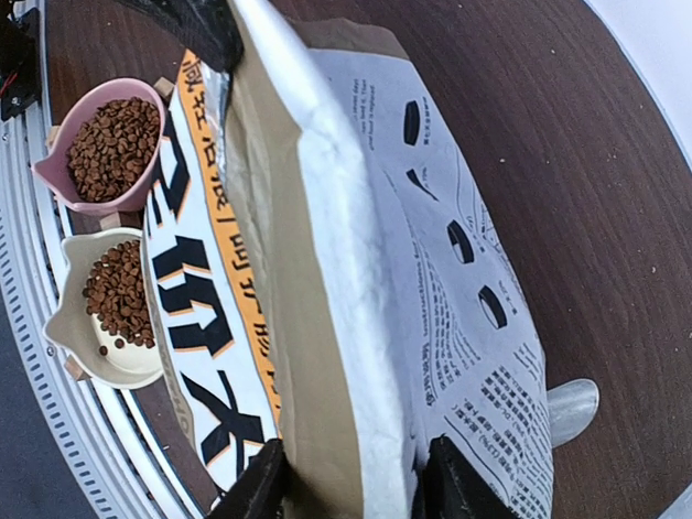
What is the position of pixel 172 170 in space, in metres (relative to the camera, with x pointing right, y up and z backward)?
(-0.056, 0.028, -0.109)

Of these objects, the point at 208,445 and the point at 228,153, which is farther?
the point at 208,445

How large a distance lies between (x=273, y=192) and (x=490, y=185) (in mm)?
299

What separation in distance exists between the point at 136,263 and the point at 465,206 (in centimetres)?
25.6

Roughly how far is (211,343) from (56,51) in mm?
499

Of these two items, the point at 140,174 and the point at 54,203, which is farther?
the point at 54,203

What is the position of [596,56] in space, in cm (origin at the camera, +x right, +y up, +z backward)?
(31.9, 25.9, -35.3)

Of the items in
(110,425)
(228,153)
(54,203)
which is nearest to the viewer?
(228,153)

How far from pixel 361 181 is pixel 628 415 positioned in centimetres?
43.6

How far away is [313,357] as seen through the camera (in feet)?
0.224

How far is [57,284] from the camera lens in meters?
0.302

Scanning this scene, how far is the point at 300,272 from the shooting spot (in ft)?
0.223

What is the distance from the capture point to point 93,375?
243mm

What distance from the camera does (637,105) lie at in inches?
13.68

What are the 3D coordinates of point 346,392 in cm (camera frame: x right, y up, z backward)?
(0.0, -2.3, -6.3)

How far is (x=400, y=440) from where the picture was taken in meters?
0.060

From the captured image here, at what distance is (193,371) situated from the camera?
12.4cm

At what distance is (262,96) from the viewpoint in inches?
2.64

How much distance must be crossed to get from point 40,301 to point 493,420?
1.355 feet

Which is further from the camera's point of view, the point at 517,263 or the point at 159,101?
the point at 517,263

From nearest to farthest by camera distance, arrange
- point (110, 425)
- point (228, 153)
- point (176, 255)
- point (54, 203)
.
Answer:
point (228, 153) → point (176, 255) → point (110, 425) → point (54, 203)

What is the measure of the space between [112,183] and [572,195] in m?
0.436

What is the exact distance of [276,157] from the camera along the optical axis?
69 mm
